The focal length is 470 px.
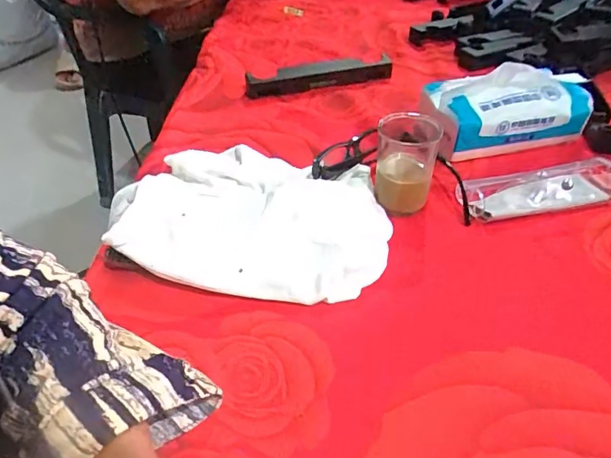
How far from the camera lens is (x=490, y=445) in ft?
0.888

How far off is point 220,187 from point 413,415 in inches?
10.07

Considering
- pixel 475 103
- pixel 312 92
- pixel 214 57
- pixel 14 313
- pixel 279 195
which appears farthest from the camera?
pixel 214 57

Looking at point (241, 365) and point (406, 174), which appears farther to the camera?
point (406, 174)

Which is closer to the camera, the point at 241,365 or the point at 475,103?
the point at 241,365

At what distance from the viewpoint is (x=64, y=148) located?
1.420 metres

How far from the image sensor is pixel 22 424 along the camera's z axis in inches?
9.71

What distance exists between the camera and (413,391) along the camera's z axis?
0.299m

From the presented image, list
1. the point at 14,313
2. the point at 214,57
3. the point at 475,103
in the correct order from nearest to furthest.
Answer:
the point at 14,313, the point at 475,103, the point at 214,57

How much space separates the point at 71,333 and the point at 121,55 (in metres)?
0.796

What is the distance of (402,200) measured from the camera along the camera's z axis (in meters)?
0.418

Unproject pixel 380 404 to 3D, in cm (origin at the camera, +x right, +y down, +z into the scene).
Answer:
(4.8, 11.3, 29.5)

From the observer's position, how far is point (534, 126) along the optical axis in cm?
47.1

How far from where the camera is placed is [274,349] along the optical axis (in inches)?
12.93

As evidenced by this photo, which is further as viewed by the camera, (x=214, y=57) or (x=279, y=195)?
(x=214, y=57)

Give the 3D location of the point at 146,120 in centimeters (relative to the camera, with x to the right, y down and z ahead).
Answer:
(-34.9, -23.8, 105.0)

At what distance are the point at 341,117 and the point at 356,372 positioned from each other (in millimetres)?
339

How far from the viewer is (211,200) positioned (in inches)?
16.65

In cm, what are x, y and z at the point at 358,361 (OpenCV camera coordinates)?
(3.6, 9.1, 31.7)

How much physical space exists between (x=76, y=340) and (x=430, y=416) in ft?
0.712

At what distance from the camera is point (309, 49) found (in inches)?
28.71

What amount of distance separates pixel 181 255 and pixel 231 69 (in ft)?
1.248

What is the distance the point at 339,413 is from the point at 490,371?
0.105m
